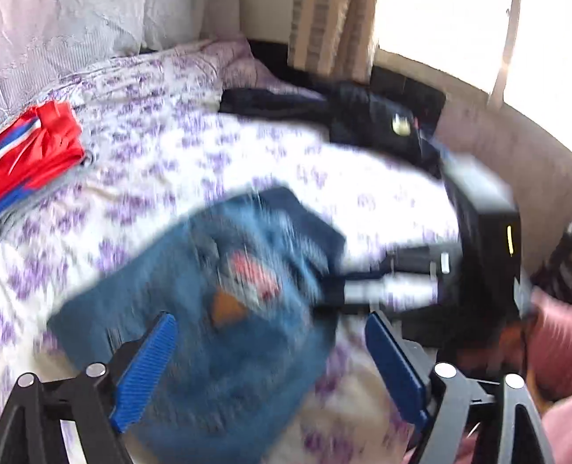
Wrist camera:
Query: The jeans at pixel x=220, y=329 vs the spot at pixel x=329, y=155, which is nearer the lens?
A: the spot at pixel x=329, y=155
B: the jeans at pixel x=220, y=329
Result: B: the jeans at pixel x=220, y=329
Query: Depth check: is the spot at pixel x=269, y=250 in front of the spot at pixel x=276, y=163 from the camera's point of view?
A: Yes
B: No
Result: A: Yes
Query: Please tell me whether the spot at pixel x=485, y=121 or the spot at pixel x=237, y=382 is farther from the camera.
A: the spot at pixel x=237, y=382
B: the spot at pixel x=485, y=121
Result: B: the spot at pixel x=485, y=121
Query: Estimate the distance between the camera and the spot at pixel x=143, y=166.
A: 37.5 centimetres
B: 56.7 centimetres
Result: A: 37.5 centimetres
Query: Quick one: depth of the spot at pixel x=280, y=10?
A: 79.4 centimetres
B: 301.8 centimetres
C: 40.8 centimetres
D: 154.8 centimetres
Result: A: 79.4 centimetres
Query: What's the distance between the jeans at pixel x=220, y=329 and the spot at pixel x=280, y=10?
A: 112.1 centimetres
B: 229.3 centimetres
Result: A: 112.1 centimetres
